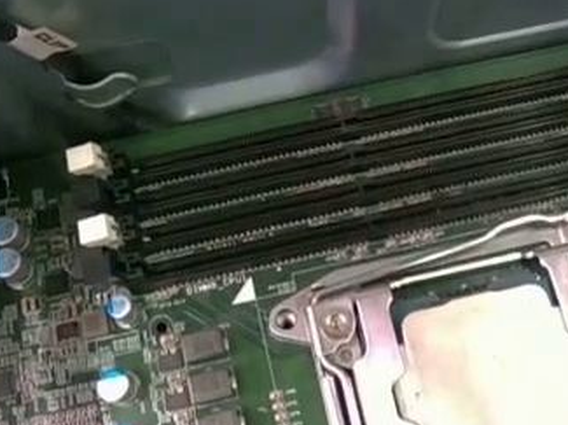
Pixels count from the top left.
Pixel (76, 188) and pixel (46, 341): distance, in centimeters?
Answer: 4.1 cm
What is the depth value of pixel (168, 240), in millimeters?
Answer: 187 mm
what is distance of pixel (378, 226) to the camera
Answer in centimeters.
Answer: 18.6 cm
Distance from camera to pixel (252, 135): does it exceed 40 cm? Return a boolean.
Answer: False
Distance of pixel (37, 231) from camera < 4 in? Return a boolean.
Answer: False
